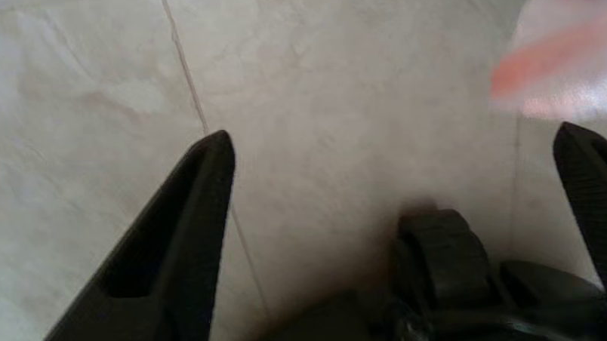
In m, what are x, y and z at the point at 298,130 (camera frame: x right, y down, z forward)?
(-0.003, -0.038, 0.466)

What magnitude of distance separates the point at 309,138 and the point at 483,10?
0.646 ft

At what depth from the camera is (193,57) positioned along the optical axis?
1.373 ft

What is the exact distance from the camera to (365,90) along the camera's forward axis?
1.481 feet

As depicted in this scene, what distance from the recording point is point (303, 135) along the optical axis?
46.9cm

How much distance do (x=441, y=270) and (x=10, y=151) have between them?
1.264ft

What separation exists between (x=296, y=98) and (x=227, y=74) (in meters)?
0.064

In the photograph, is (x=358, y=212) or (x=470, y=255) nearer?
(x=470, y=255)

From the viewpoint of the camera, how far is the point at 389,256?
53.1 cm

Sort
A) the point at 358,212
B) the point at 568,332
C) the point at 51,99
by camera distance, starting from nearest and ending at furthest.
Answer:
the point at 568,332 → the point at 51,99 → the point at 358,212

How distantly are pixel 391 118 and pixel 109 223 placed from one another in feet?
0.953

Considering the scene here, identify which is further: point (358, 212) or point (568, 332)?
point (358, 212)

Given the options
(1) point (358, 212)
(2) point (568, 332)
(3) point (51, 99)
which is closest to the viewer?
(2) point (568, 332)

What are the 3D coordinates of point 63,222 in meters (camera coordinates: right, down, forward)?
(-0.225, 0.049, 0.488)

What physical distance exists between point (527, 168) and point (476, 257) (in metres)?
0.152

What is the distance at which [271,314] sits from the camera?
0.582m

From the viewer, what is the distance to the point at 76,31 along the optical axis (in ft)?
1.307

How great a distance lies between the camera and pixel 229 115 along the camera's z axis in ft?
1.476

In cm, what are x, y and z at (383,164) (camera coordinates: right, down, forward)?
(8.3, -0.6, 49.7)

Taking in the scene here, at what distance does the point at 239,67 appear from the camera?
427 millimetres

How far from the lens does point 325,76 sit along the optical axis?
1.443ft

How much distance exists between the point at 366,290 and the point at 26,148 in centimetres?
37.7

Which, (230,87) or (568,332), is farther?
(230,87)
